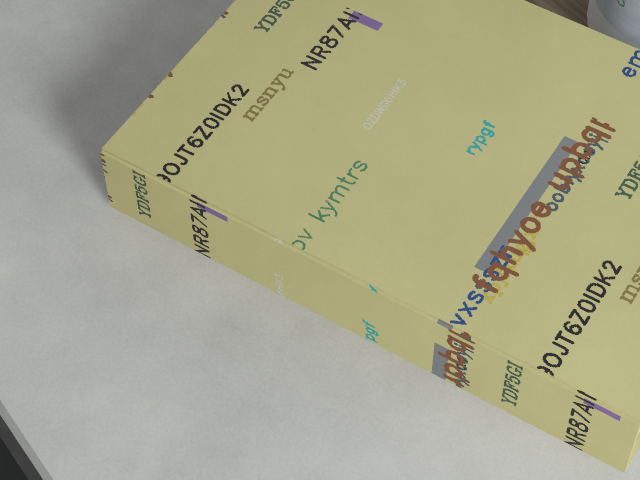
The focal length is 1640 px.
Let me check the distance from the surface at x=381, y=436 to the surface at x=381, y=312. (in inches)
1.4
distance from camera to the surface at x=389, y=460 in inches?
17.8
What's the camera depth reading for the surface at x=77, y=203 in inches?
19.9
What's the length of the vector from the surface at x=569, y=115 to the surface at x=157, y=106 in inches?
4.9
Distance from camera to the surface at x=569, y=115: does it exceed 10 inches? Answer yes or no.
Yes
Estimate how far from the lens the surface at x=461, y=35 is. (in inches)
20.0
